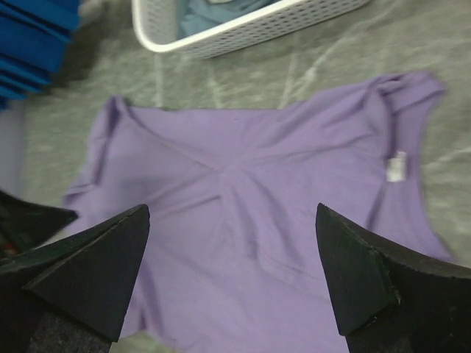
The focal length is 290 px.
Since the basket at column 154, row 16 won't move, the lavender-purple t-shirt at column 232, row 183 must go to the left in the image to meet it.
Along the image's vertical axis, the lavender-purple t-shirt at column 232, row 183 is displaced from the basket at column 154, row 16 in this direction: down.
